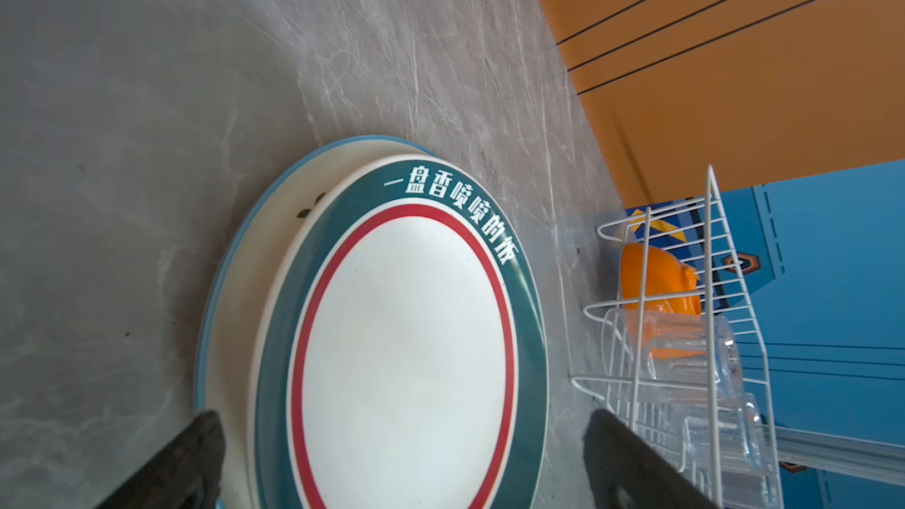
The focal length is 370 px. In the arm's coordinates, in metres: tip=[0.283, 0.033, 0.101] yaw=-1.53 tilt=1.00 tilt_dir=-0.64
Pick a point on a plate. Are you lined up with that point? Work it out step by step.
Plate: pixel (400, 376)
Going straight down, the gripper lands at: (289, 402)
Error right in the image ~ 0.080 m
Error up in the image ~ -0.001 m
Image right, in the arm's axes = (cos(yaw), sin(yaw)) = (cos(-1.53), sin(-1.53)) = (0.041, -0.999)
Image up, in the arm's axes = (-sin(yaw), cos(yaw)) = (0.999, 0.041)
Move = error right * image right + error up * image up = 0.080 * (0.041, -0.999) + (-0.001) * (0.999, 0.041) = (0.002, -0.080) m
New position = tip + move = (0.283, 0.033) + (0.002, -0.080) = (0.285, -0.047) m
Distance to move = sqrt(0.002**2 + (-0.080)**2) = 0.080 m
Lined up (within 0.02 m)? 0.080 >= 0.02, so no
